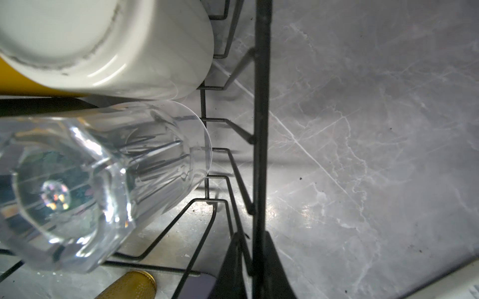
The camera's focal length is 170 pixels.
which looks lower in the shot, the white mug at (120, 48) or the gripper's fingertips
In the shot, the gripper's fingertips appear lower than the white mug at (120, 48).
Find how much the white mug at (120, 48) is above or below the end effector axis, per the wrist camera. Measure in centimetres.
That's 8.9 cm up, gripper frame.
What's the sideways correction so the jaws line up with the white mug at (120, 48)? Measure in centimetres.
4.9 cm left, more or less.
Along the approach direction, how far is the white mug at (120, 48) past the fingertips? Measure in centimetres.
About 1.2 cm along the axis.
